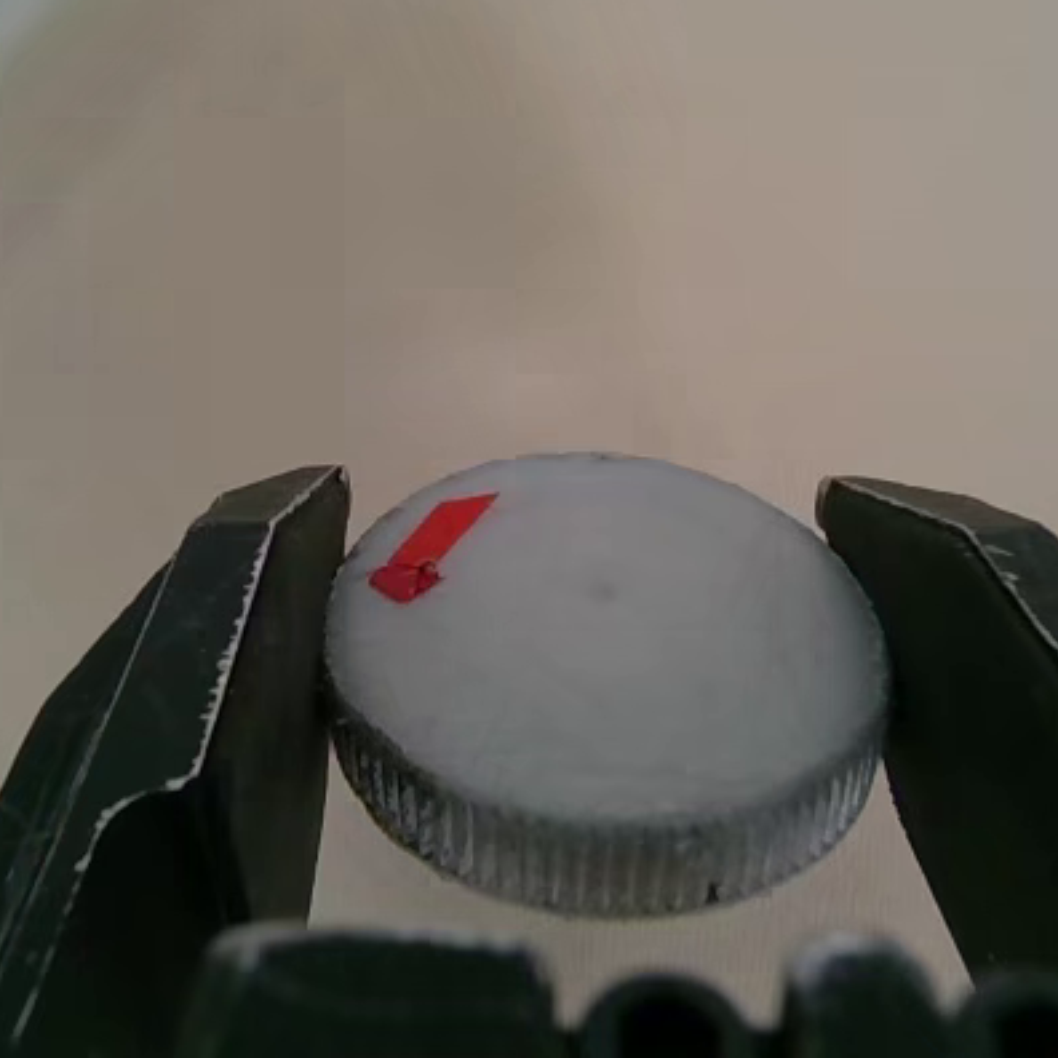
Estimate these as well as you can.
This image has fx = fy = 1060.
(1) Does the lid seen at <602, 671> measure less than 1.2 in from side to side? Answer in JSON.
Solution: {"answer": false}
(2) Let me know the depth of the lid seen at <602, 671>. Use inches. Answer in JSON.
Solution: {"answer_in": 3.1}
